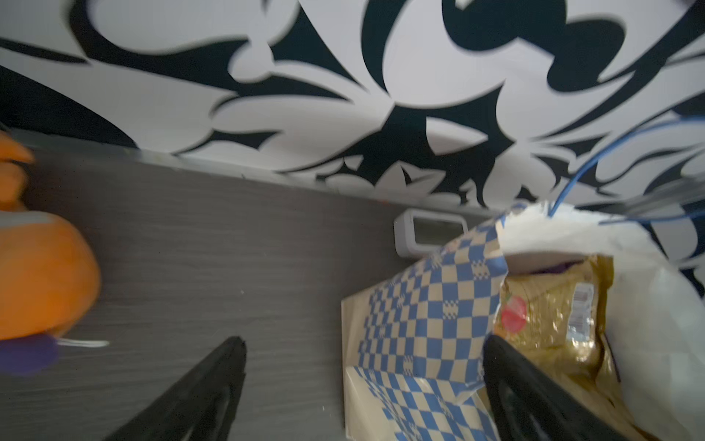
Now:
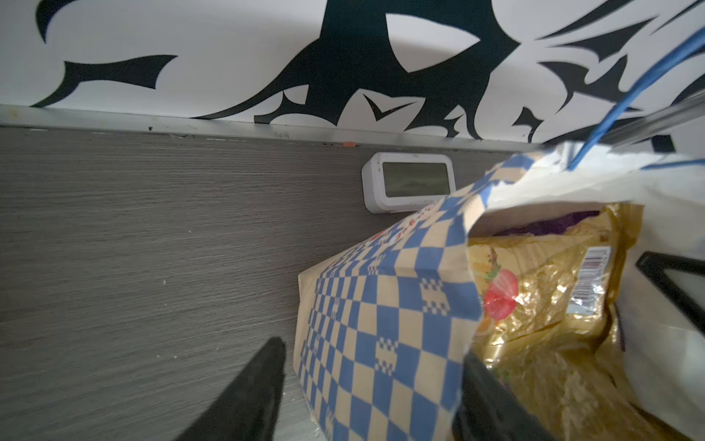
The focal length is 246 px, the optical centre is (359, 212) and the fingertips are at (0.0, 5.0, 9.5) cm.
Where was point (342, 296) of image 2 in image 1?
[408, 290]
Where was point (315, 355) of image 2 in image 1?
[383, 337]
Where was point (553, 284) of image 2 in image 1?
[553, 310]
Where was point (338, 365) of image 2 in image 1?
[412, 327]
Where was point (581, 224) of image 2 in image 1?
[570, 268]
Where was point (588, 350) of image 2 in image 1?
[589, 377]
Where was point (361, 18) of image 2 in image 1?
[410, 120]
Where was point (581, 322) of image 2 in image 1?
[579, 349]
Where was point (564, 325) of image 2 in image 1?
[566, 350]
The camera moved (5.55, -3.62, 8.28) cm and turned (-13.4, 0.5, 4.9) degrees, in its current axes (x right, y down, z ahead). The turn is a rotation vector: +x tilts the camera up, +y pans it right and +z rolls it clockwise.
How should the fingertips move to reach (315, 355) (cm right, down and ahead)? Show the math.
Match in image 1: (383, 337)
Lens distortion: small
Without the rotation = (383, 337) rotated by (13.4, -0.5, -4.9) degrees = (386, 269)
Parallax in y = 269 - 355 = -86 px
Pixels from centre = 269 - 212 = 57 px
Depth = (focal length * move down - pixels from centre * move ahead) / parallax = (246 * (-3.62) - 57 * 8.28) / (-86) = (-890.52 - 471.96) / (-86) = -1362.48 / (-86) = 15.8 cm
Right of the camera ≈ -2.8 cm
Down from the camera ≈ 8.6 cm
Offset = (right, down, depth) - fingertips = (-2.8, 8.6, 15.8) - (0.0, 5.0, 9.5) = (-2.8, 3.6, 6.3) cm
If I closed now, would that point be between the fingertips? no
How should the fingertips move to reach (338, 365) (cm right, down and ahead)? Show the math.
Match in image 1: (412, 327)
Lens distortion: small
Without the rotation = (412, 327) rotated by (13.4, -0.5, -4.9) degrees = (413, 258)
Parallax in y = 258 - 365 = -107 px
Pixels from centre = 258 - 212 = 46 px
Depth = (focal length * move down - pixels from centre * move ahead) / parallax = (246 * (-3.62) - 46 * 8.28) / (-107) = (-890.52 - 380.88) / (-107) = -1271.4 / (-107) = 11.9 cm
Right of the camera ≈ -1.0 cm
Down from the camera ≈ 6.9 cm
Offset = (right, down, depth) - fingertips = (-1.0, 6.9, 11.9) - (0.0, 5.0, 9.5) = (-1.0, 1.9, 2.4) cm
If I closed now, would that point be between the fingertips? no
